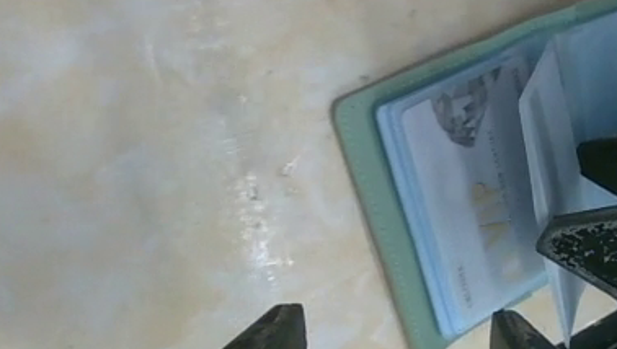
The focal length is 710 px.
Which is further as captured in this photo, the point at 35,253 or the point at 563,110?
the point at 563,110

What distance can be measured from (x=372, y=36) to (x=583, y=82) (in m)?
0.08

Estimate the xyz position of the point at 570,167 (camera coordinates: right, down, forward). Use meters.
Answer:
(0.099, -0.003, 0.257)

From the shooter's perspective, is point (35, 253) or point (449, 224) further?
point (449, 224)

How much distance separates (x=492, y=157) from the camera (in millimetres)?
251

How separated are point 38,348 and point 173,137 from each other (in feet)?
0.22

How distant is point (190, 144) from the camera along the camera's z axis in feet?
0.68

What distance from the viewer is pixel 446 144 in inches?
9.46

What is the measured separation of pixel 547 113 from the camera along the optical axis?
0.25 meters

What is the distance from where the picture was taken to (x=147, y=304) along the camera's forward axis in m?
0.21

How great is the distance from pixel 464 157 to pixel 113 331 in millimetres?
127

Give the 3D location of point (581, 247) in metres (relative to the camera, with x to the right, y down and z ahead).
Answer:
(0.083, 0.022, 0.206)

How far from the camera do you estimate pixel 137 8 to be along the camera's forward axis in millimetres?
197

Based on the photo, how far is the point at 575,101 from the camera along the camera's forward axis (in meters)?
0.25

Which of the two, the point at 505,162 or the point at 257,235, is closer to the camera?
the point at 257,235

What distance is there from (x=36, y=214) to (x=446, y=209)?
13.0 cm

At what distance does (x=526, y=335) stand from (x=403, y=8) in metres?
0.14

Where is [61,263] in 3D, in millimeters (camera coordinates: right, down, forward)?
(-65, 24, 195)

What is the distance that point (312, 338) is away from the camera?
0.23 meters

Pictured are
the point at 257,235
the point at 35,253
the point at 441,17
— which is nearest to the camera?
the point at 35,253

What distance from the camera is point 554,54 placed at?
0.805 ft

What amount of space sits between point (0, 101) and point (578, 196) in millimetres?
196

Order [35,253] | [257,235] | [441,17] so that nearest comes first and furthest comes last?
1. [35,253]
2. [257,235]
3. [441,17]
